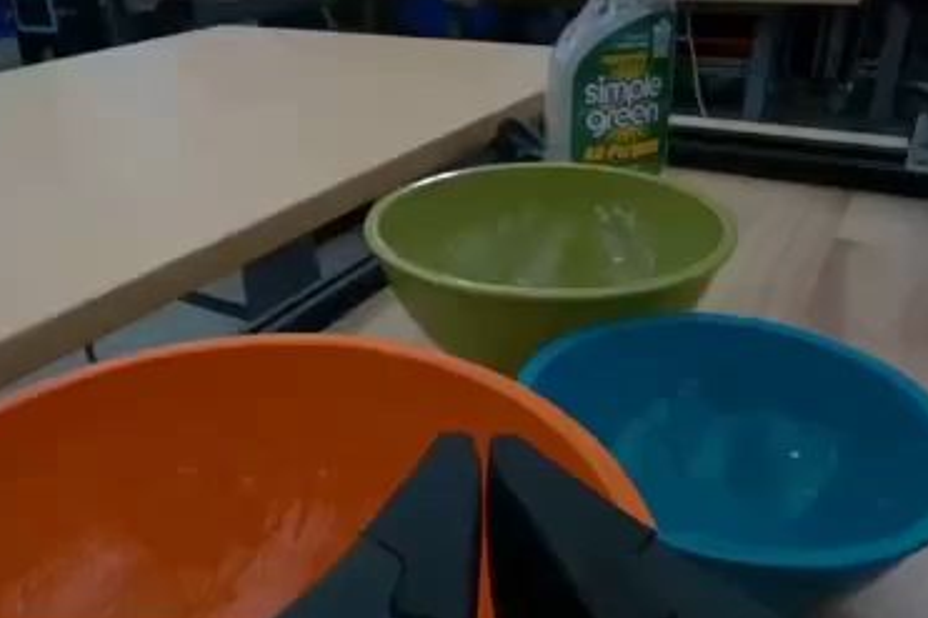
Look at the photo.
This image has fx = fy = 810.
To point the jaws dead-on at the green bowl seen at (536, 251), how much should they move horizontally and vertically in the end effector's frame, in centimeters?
5.6 centimeters to the right / 6.4 centimeters down
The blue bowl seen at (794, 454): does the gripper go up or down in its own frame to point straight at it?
down
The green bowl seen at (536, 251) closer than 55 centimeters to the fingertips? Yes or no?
yes
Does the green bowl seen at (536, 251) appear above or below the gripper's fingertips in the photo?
above
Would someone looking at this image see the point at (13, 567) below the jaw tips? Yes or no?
yes
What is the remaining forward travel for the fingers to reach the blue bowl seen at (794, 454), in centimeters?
20.4 centimeters
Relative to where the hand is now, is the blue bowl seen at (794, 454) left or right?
right
